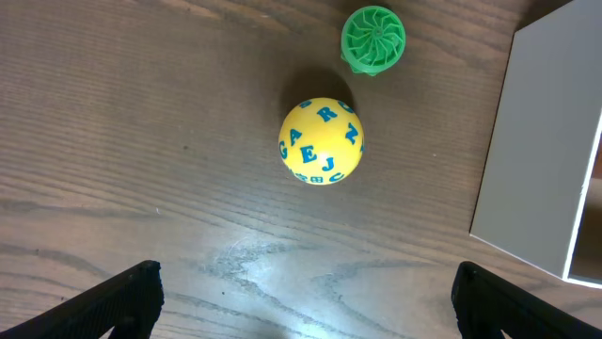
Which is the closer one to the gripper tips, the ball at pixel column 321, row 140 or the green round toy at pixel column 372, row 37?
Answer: the ball
